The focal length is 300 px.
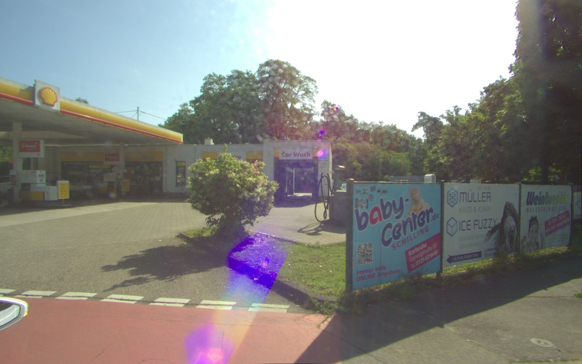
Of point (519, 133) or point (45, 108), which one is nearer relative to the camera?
point (519, 133)

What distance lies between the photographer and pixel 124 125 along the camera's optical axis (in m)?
19.5

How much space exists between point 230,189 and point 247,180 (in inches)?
22.3

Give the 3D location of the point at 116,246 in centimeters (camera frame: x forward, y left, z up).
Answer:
(798, 469, -152)

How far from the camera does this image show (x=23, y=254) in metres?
7.08

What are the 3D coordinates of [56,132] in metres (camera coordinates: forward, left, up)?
(24.32, 19.16, 4.31)

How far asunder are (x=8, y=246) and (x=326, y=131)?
7452cm

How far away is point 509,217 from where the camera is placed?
5818mm

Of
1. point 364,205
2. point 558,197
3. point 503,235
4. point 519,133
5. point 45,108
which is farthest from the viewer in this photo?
point 45,108

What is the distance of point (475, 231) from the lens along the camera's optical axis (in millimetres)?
5353

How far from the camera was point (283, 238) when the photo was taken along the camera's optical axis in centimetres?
805

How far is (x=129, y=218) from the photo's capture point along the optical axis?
1344 centimetres

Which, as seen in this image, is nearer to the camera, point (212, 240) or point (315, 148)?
point (212, 240)

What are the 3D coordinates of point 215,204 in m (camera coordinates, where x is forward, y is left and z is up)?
(7.41, 1.88, -0.41)

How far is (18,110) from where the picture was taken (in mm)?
14446

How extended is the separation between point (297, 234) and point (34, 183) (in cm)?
1723

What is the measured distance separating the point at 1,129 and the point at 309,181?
35.4m

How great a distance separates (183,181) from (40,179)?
10.5 m

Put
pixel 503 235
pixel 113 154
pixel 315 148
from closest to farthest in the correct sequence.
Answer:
pixel 503 235, pixel 315 148, pixel 113 154

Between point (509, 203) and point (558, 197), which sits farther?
point (558, 197)

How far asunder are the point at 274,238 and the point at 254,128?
46.8 meters

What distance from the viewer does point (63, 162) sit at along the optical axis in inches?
1126

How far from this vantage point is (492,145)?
17.6m
